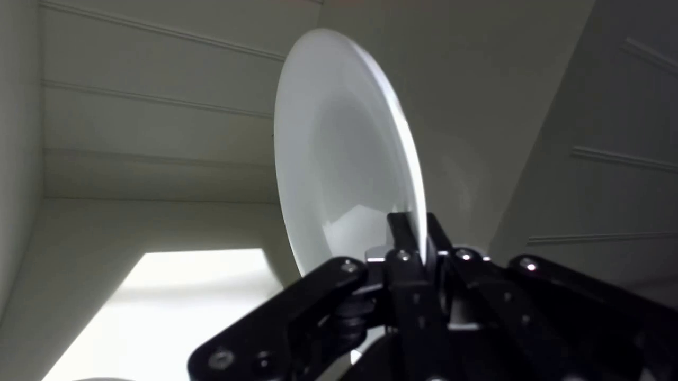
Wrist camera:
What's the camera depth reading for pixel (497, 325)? approx. 9.0cm
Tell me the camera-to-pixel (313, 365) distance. approx. 10.4cm
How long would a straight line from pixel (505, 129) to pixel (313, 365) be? approx. 16.6cm
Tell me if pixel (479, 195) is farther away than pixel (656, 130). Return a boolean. false
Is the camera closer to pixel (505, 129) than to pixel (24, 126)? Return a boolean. true
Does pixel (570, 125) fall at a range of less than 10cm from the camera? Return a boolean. false
